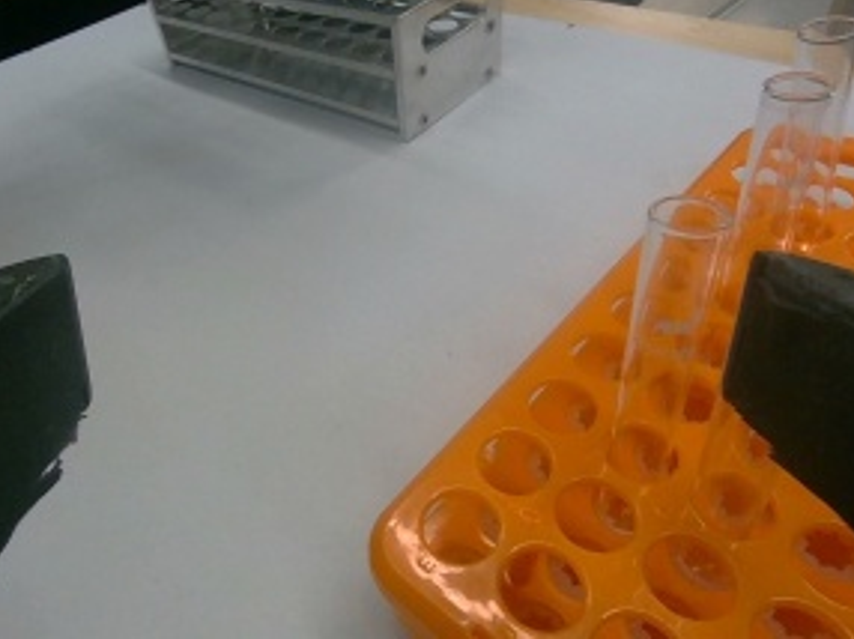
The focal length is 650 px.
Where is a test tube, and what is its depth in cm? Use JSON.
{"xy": [691, 222], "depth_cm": 13.0}
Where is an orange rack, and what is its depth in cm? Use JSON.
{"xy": [527, 547], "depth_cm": 14.9}
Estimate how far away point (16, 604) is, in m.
0.204
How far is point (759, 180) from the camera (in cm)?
17.4
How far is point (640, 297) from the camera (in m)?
0.140
